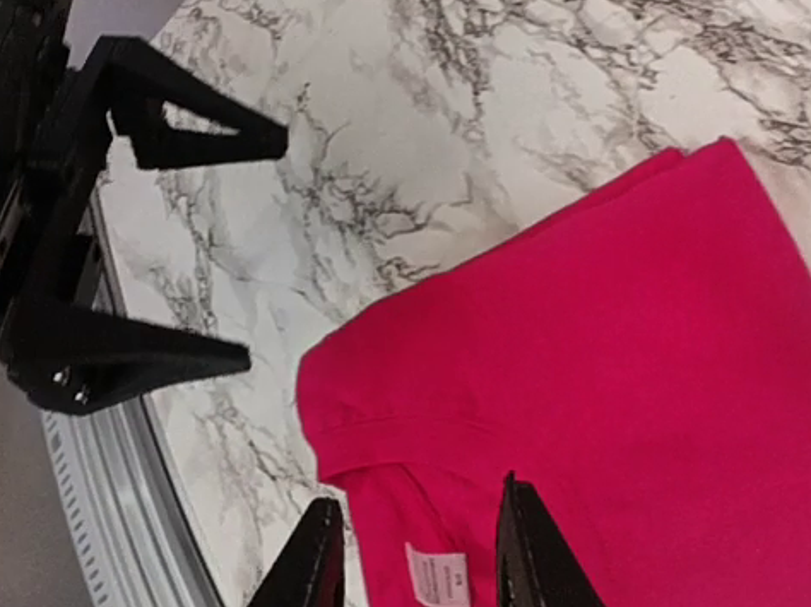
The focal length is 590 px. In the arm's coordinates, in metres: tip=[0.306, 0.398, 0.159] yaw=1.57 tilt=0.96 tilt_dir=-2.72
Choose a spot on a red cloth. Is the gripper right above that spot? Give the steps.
Red cloth: at (640, 356)
Where the gripper would land: (581, 478)
Gap right in the picture ≈ 0.026 m
Gap up in the picture ≈ 0.041 m
Picture right, in the arm's axes = (cos(yaw), sin(yaw)) = (cos(1.57), sin(1.57)) = (0.001, 1.000)
Picture up, in the arm's axes = (-sin(yaw), cos(yaw)) = (-1.000, 0.001)
Move = gap right · picture right + gap up · picture up = 0.026 · (0.001, 1.000) + 0.041 · (-1.000, 0.001) = (-0.041, 0.026) m
Goal = tip + move = (0.306, 0.398) + (-0.041, 0.026) = (0.265, 0.424) m
Length of the move = √((-0.041)² + 0.026²) = 0.049 m
Lined up (within 0.02 m)? 0.049 ≥ 0.02, so no
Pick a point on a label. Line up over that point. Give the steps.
Label: at (438, 577)
Where the gripper would land: (581, 478)
Gap right in the picture ≈ -0.060 m
Gap up in the picture ≈ -0.041 m
Picture right, in the arm's axes = (cos(yaw), sin(yaw)) = (cos(1.57), sin(1.57)) = (0.001, 1.000)
Picture up, in the arm's axes = (-sin(yaw), cos(yaw)) = (-1.000, 0.001)
Move = gap right · picture right + gap up · picture up = -0.060 · (0.001, 1.000) + (-0.041) · (-1.000, 0.001) = (0.041, -0.060) m
Goal = tip + move = (0.306, 0.398) + (0.041, -0.060) = (0.347, 0.338) m
Length of the move = √(0.041² + (-0.060)²) = 0.073 m
Already lined up (within 0.02 m)? 0.073 ≥ 0.02, so no
